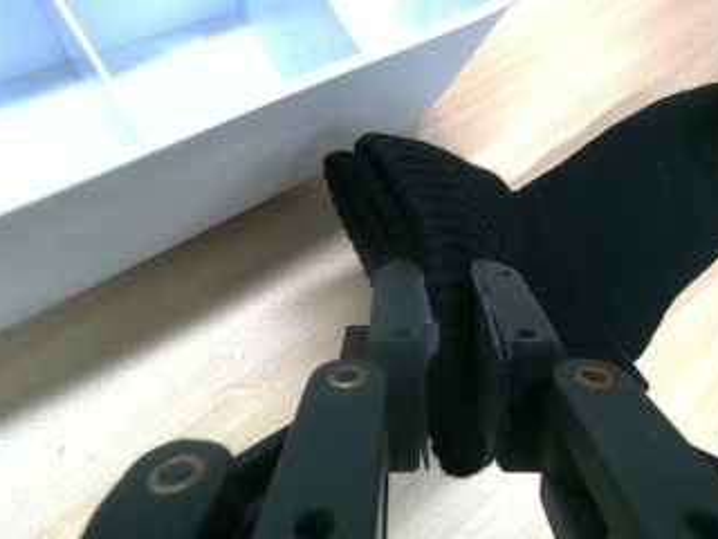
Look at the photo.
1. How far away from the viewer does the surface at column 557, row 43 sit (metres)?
Roughly 0.237 metres.
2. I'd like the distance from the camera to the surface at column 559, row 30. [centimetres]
23.9 centimetres from the camera.
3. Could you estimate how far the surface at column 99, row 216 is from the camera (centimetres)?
The camera is 10.4 centimetres from the surface at column 99, row 216.
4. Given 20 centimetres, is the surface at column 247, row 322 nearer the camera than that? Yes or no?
Yes.
